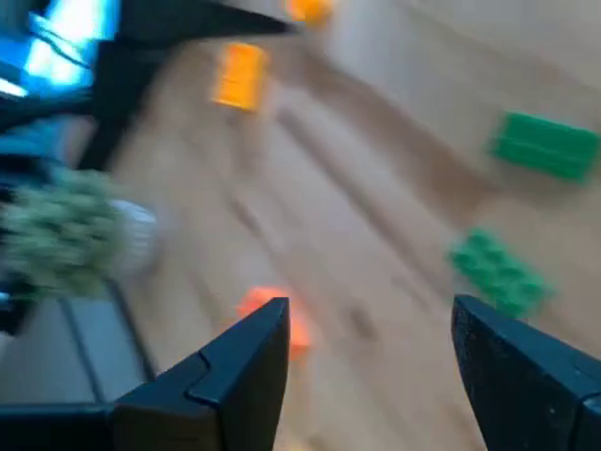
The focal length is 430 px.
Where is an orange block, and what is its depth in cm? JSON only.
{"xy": [239, 85], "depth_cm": 45.5}
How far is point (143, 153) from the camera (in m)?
0.579
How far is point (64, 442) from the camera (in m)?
0.036
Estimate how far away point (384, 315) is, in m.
0.350
